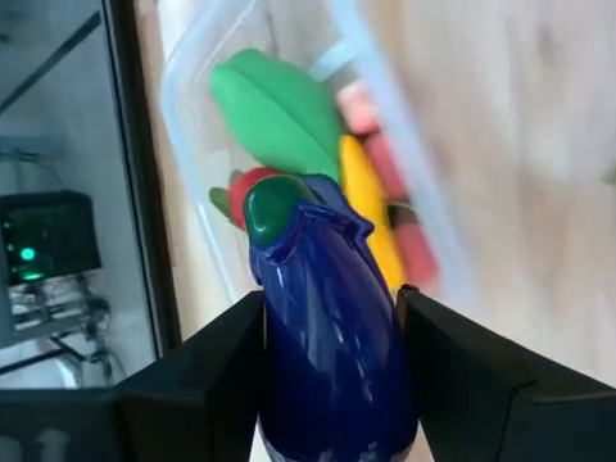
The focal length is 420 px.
- finger-to-dark blue eggplant at <324, 335> gap (inches): 1.1
